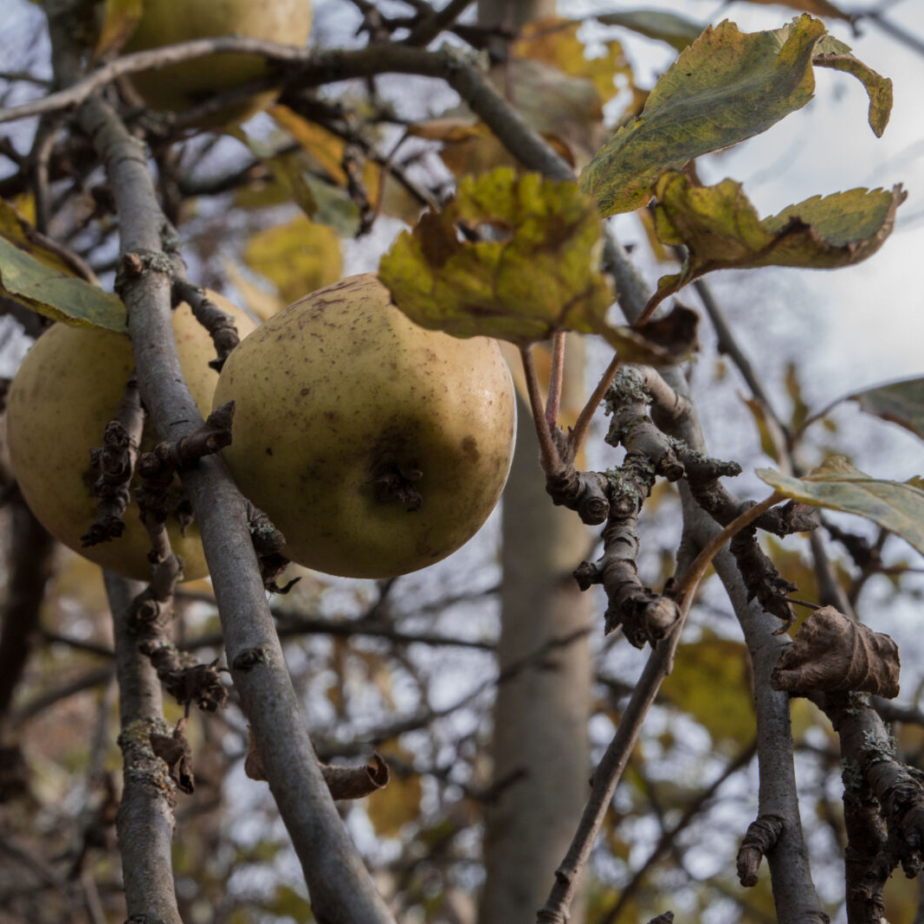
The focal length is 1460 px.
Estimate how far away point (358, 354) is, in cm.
37.8
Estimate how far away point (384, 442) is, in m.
0.384
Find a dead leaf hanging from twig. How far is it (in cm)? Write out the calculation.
Location: (838, 658)
Opposite edges: (781, 655), (901, 661)
Apparent size = √((901 - 781)² + (661 - 655)²) = 120 px
True size ≈ 2.6 cm
Distance = focal length · true size / apparent size = 1460 · 2.6 / 120 = 31.6 cm
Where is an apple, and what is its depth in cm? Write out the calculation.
Location: (368, 431)
Opposite edges: (247, 337), (482, 522)
Apparent size = √((482 - 247)² + (522 - 337)²) = 299 px
True size ≈ 7.9 cm
Distance = focal length · true size / apparent size = 1460 · 7.9 / 299 = 38.6 cm
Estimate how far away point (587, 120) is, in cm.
64.9
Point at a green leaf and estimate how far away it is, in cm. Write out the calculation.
Location: (714, 104)
Opposite edges: (580, 182), (841, 43)
Apparent size = √((841 - 580)² + (182 - 43)²) = 296 px
True size ≈ 7.0 cm
Distance = focal length · true size / apparent size = 1460 · 7.0 / 296 = 34.5 cm
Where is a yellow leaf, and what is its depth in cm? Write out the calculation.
Location: (773, 235)
Opposite edges: (656, 230), (892, 224)
Apparent size = √((892 - 656)² + (230 - 224)²) = 236 px
True size ≈ 5.0 cm
Distance = focal length · true size / apparent size = 1460 · 5.0 / 236 = 30.9 cm
